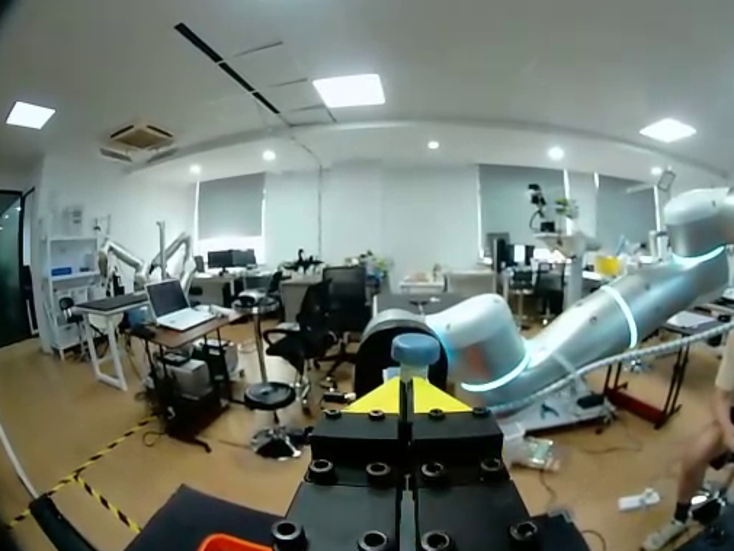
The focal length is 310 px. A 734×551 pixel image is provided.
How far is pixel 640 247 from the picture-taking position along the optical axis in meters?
3.667

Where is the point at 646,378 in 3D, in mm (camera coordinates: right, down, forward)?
(2481, 983, 1819)

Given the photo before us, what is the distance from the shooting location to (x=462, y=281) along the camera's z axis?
4.549 meters

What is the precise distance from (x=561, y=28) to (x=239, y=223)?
17.751 feet

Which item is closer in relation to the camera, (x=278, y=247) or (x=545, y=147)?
(x=545, y=147)

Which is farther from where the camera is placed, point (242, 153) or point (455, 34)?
point (242, 153)

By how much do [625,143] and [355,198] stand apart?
13.539 feet

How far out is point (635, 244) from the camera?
3.760 m

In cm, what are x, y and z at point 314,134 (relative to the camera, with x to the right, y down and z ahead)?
(-66.2, -167.2, 339.1)

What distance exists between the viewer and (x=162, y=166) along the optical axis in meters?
3.815

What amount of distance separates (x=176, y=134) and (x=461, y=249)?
14.675 ft

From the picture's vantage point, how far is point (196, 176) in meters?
4.813

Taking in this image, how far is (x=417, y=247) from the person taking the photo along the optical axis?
15.696 ft

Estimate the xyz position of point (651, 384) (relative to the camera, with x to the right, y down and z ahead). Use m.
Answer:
(2.434, 1.000, 1.696)

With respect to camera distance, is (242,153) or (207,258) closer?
(242,153)

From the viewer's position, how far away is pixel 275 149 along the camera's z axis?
381.5 centimetres

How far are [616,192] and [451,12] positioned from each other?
5013 millimetres

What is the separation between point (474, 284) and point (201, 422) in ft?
13.281

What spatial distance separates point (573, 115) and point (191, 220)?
647.6 centimetres

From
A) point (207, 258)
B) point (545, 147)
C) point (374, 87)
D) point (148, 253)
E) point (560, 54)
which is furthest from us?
point (207, 258)

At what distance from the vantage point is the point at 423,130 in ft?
10.717

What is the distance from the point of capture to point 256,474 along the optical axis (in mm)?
1350

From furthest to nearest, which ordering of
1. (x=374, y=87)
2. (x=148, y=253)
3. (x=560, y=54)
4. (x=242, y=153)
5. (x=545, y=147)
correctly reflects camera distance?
(x=148, y=253)
(x=242, y=153)
(x=545, y=147)
(x=374, y=87)
(x=560, y=54)
